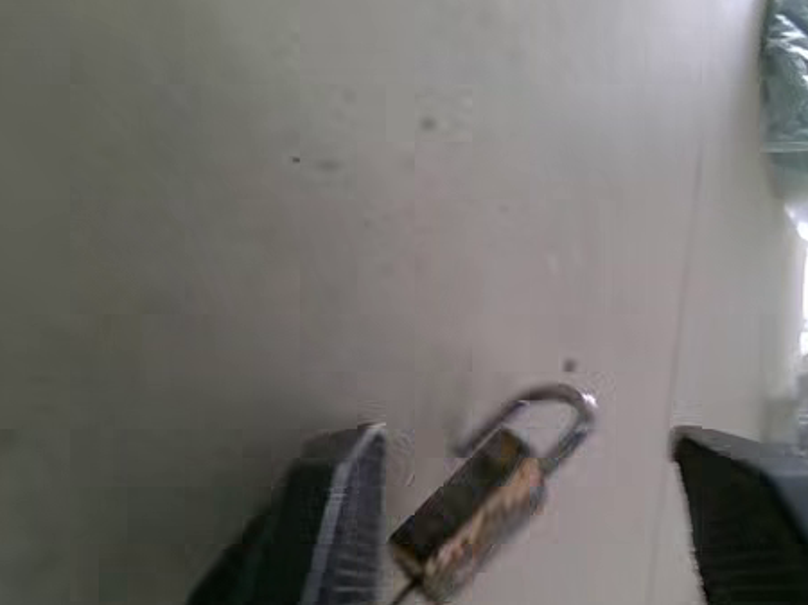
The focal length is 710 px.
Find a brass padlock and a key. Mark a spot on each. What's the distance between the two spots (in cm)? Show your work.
Brass padlock: pixel (469, 498), depth ~ 10.7 cm
Key: pixel (394, 598), depth ~ 11.8 cm
Difference in the image plane ~ 2.2 cm
Depth difference = 11.8 - 10.7 = 1.1 cm
Distance = sqrt(difference in the image plane**2 + depth difference**2) = sqrt(2.2**2 + 1.1**2) = 2.5 cm
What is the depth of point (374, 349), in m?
0.118
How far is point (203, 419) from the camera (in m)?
0.088
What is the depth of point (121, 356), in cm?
8.0
